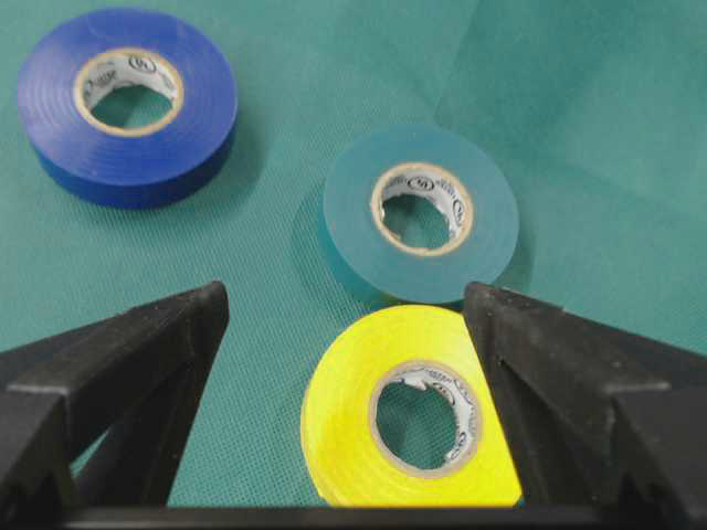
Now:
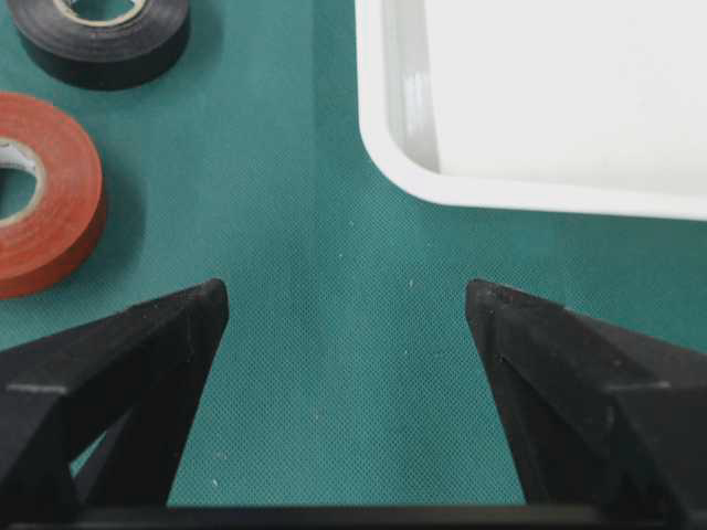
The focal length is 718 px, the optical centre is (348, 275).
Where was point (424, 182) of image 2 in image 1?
out of view
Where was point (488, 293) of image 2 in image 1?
on the gripper
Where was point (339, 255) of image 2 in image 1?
out of view
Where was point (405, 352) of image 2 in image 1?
out of view
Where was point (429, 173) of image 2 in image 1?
out of view
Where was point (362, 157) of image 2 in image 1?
out of view
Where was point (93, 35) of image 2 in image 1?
out of view
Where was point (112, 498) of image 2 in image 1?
on the gripper
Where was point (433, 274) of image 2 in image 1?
out of view
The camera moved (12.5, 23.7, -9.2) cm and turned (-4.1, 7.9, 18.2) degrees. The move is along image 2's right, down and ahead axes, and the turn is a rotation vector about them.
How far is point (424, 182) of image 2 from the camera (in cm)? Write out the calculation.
Match in image 1: out of view, so can't triangulate
Depth: about 25.2 cm
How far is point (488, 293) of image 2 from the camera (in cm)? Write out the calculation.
Match in image 1: it moves with the camera, so can't triangulate
Depth: about 14.4 cm
